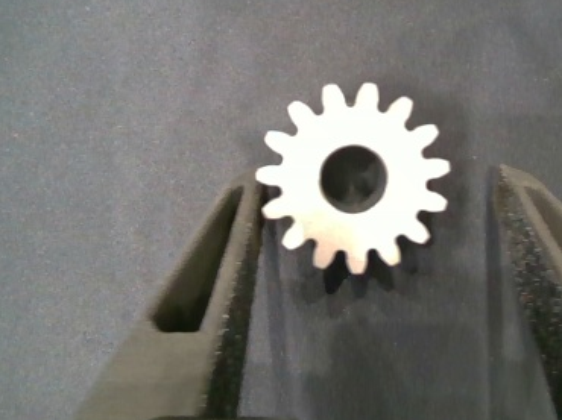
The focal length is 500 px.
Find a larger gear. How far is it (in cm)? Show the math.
Location: (350, 217)
Opposite edges: (257, 170), (425, 184)
Span in pixels = √((425 - 257)² + (184 - 170)²) = 169 px
Physical span ≈ 3.7 cm
Distance from the camera = focal length × physical span / span in pixels = 500 × 3.7 / 169 = 10.9 cm
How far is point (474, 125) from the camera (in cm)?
13.1
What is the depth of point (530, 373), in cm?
13.9
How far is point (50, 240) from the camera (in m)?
0.134
